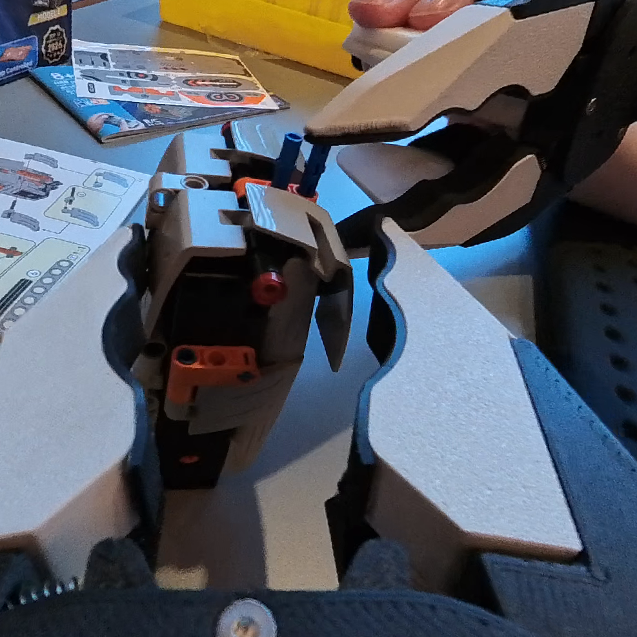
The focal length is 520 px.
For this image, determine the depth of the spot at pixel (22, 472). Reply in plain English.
The camera is 6.8 centimeters from the spot at pixel (22, 472).
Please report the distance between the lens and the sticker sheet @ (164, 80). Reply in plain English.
The camera is 43.2 centimeters from the sticker sheet @ (164, 80).
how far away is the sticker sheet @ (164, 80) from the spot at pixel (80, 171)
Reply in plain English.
About 17.1 centimeters, straight-line.
